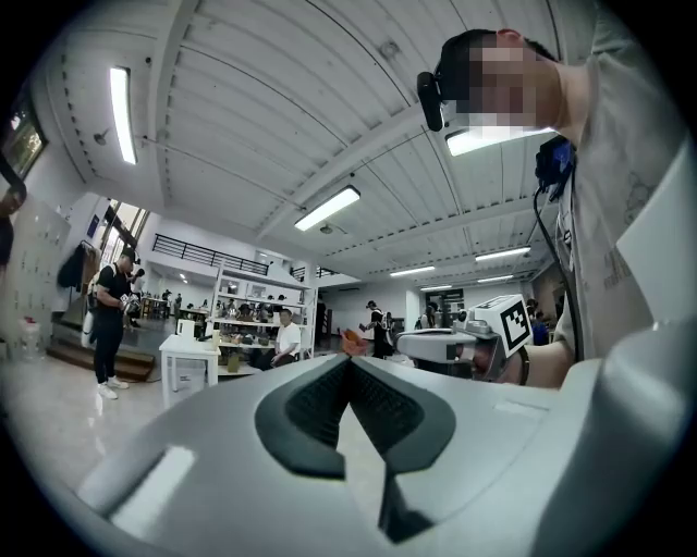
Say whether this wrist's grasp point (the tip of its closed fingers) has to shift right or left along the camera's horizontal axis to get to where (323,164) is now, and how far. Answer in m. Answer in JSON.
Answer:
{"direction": "left", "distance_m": 0.271}

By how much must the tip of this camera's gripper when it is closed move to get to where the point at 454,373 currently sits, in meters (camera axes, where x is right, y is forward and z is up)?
(0.141, 0.072, -0.084)

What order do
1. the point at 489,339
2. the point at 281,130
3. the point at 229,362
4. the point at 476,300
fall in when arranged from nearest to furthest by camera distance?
the point at 489,339 < the point at 281,130 < the point at 229,362 < the point at 476,300

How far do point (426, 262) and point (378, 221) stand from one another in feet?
8.69

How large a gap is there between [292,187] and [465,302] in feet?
19.06

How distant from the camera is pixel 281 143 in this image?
4.647 feet

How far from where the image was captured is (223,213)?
264.3 cm

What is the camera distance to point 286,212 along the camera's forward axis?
93.62 inches

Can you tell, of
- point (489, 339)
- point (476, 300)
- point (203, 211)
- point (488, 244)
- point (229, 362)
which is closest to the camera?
point (489, 339)

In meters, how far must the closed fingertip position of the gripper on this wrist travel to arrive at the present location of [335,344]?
5.74

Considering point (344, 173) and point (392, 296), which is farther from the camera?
point (392, 296)

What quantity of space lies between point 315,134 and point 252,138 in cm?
69.4

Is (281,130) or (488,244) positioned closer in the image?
(281,130)

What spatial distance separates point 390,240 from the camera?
332.5cm

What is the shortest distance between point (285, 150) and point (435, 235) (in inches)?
120.50

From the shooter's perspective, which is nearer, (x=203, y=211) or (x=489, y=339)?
(x=489, y=339)

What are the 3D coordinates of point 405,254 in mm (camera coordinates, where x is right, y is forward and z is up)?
(1558, 4154, 523)

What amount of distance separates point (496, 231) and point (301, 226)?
12.360 feet

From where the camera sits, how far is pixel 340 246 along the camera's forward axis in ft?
13.23

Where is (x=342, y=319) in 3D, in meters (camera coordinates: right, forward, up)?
(-0.129, 5.570, -1.578)

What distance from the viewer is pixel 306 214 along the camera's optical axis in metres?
2.19

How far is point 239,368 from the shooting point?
2.33 metres

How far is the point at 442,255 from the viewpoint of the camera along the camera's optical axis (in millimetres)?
4046

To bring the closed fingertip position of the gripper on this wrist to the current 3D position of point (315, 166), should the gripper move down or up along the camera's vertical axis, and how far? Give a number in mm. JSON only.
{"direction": "up", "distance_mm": 1345}

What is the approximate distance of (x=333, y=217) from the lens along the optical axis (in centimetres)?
281.2

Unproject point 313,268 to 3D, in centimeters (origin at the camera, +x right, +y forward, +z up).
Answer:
(-88.1, 432.0, 15.3)

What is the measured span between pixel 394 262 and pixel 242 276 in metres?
3.94
